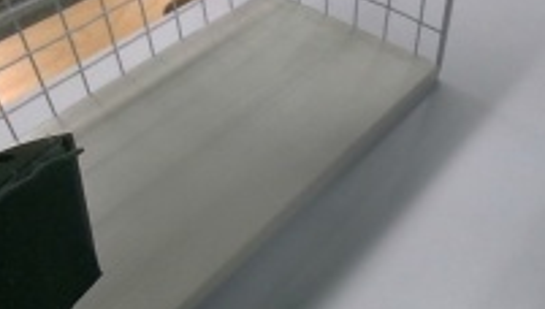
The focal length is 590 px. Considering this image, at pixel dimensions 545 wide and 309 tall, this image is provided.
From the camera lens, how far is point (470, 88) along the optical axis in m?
0.385

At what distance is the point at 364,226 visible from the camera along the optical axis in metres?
0.309

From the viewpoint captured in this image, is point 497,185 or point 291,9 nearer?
point 497,185

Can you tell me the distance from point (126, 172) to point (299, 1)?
0.194 m

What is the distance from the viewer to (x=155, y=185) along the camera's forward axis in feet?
1.044

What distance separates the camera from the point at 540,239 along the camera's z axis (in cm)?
29.7

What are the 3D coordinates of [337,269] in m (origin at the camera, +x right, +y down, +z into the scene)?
(0.033, 0.058, 0.291)

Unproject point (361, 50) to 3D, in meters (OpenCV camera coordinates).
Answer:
(0.061, -0.071, 0.397)

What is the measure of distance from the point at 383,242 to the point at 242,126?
4.26 inches

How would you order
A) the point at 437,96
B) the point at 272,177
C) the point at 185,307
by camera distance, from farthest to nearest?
the point at 437,96 > the point at 272,177 > the point at 185,307

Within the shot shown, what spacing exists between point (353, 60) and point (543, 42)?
0.496 feet

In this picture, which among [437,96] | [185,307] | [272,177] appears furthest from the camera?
[437,96]

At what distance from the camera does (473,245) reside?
0.973 ft

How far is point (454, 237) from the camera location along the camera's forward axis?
301 mm

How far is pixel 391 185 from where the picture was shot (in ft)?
1.078

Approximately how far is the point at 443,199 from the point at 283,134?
9.8cm

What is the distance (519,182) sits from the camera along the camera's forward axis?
1.065 ft

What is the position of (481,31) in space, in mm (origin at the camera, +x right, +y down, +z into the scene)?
(157, -93, 432)

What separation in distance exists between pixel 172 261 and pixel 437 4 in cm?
29.8

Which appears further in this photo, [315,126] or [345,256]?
[315,126]

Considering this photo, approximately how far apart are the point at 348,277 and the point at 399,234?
0.127ft

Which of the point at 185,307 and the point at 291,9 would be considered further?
the point at 291,9

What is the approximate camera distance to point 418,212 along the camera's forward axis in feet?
1.030
